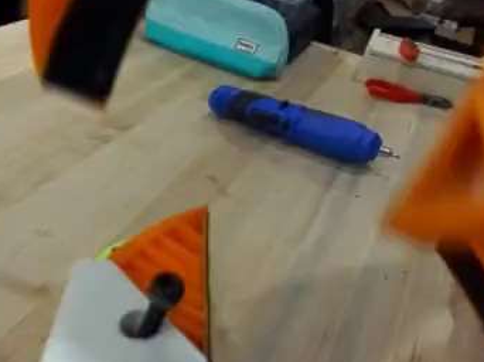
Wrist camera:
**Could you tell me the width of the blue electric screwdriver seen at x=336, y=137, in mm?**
about 43 millimetres

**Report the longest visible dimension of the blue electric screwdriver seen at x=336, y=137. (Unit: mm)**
about 232 millimetres

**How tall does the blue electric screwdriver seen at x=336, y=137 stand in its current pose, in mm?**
about 41 millimetres

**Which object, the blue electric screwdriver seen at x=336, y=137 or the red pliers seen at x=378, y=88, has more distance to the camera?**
the red pliers

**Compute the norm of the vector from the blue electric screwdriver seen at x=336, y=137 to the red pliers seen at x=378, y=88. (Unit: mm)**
about 248 millimetres

